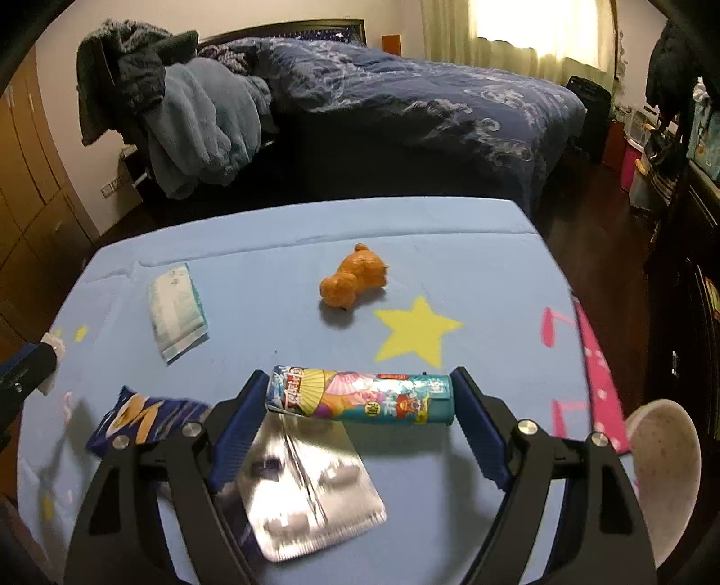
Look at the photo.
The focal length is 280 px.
(1) Assess if the surface at (354, 352) is at a larger distance from the camera than the surface at (492, 263). Return JSON.
Solution: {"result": false}
(2) What distance is there between the surface at (342, 159) and the surface at (354, 352), in inches? Return JSON.
Solution: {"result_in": 22.2}
(3) From this vantage point, how far off is the surface at (342, 159), in inches? Return JSON.
Solution: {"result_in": 23.1}
(4) Does the surface at (499, 299) fall at a range of less than 13 in from the camera? Return JSON.
Solution: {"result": true}
(5) Is the distance from the camera to the surface at (178, 348) smaller than the distance from the camera to the surface at (443, 182)? Return JSON.
Solution: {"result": true}
